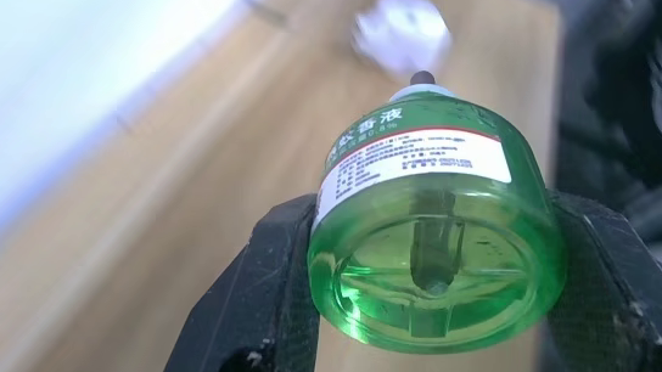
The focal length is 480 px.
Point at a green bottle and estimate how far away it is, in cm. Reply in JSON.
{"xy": [436, 253], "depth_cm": 7.7}
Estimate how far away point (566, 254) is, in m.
0.079
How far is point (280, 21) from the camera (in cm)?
41.0
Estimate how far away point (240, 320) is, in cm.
6.1
